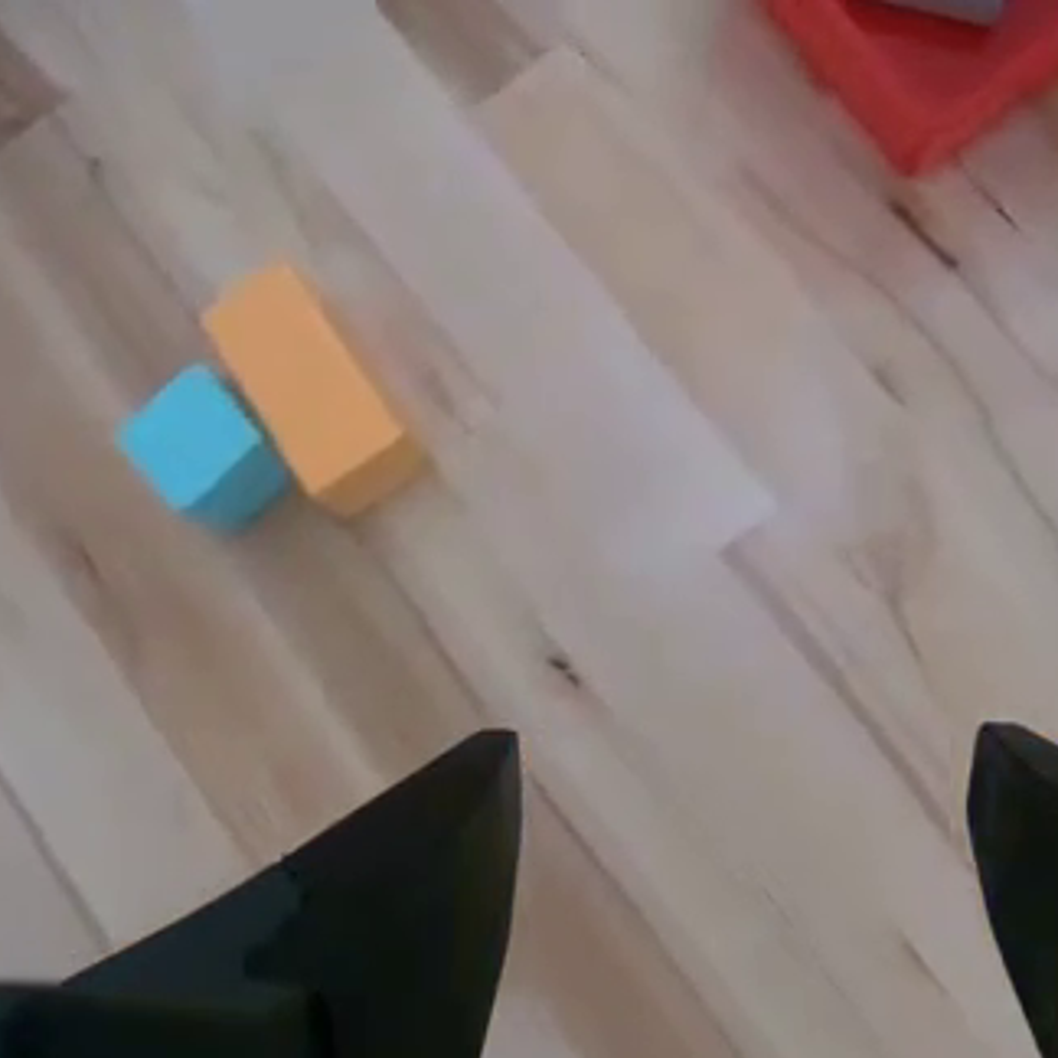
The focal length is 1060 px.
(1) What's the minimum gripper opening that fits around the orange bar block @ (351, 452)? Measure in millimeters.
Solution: around 29 mm
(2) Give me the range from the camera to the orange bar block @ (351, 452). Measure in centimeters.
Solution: around 27.0 cm
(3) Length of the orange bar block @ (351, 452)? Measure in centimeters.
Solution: around 6.7 cm
